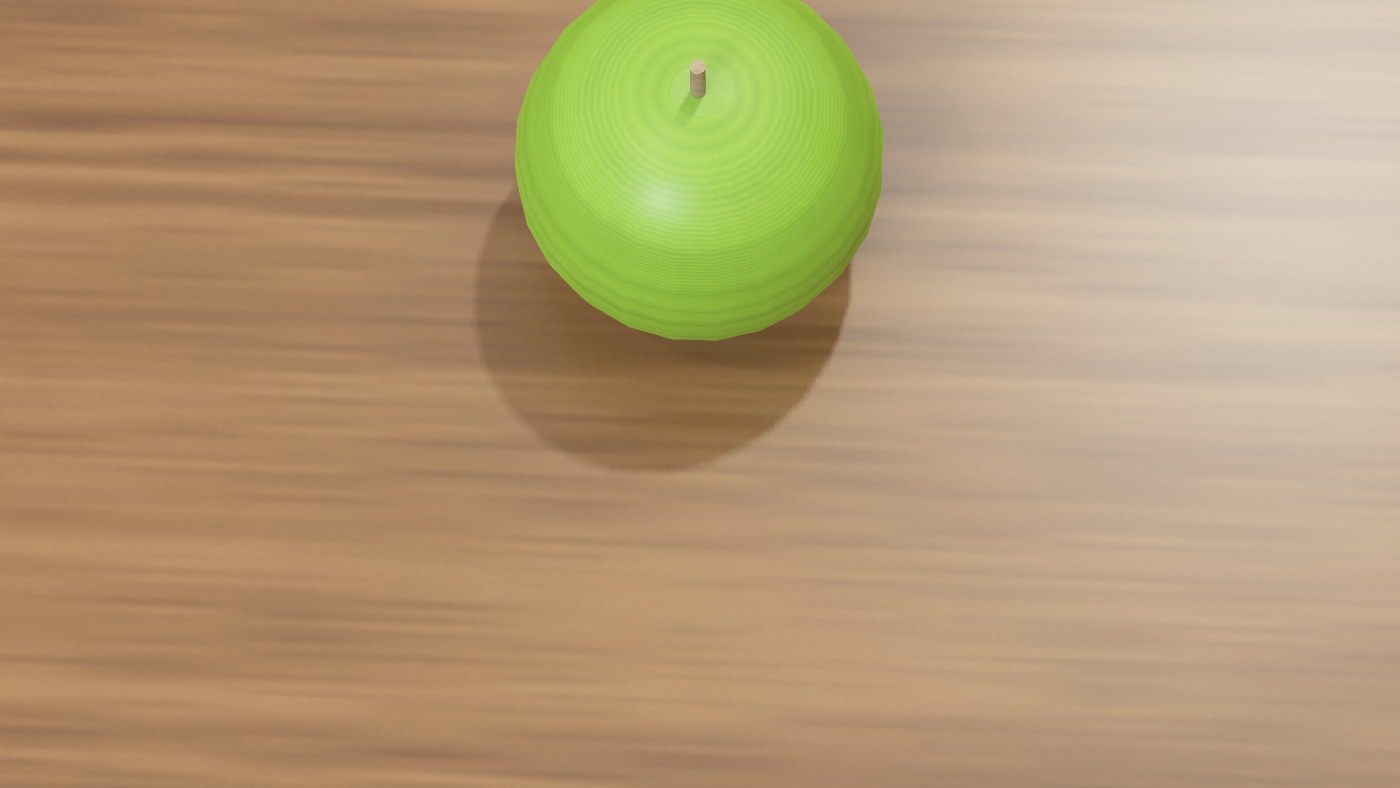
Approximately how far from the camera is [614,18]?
33.79 inches

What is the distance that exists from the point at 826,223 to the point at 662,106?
0.108 feet

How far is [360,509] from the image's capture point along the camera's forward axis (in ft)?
2.90

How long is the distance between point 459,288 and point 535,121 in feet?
0.15

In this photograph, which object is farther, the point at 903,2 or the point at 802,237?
the point at 903,2

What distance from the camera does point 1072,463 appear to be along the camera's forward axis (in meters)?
0.89

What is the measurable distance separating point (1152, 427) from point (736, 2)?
102 mm

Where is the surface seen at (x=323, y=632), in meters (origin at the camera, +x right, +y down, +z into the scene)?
(-0.062, 0.039, 0.876)

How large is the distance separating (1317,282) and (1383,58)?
0.140 feet

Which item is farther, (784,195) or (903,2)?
(903,2)

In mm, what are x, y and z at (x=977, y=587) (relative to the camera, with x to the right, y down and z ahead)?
(46, 32, 878)

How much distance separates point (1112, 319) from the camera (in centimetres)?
89.3

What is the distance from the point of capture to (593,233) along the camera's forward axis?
85.3 centimetres

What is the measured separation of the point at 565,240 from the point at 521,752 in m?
0.08

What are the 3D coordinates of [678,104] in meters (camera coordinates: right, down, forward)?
(-0.003, -0.046, 0.846)

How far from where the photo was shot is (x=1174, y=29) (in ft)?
2.99

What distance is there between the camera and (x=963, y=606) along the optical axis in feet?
2.88

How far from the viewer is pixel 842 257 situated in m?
0.86

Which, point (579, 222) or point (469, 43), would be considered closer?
point (579, 222)

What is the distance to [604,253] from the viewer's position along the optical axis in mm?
854
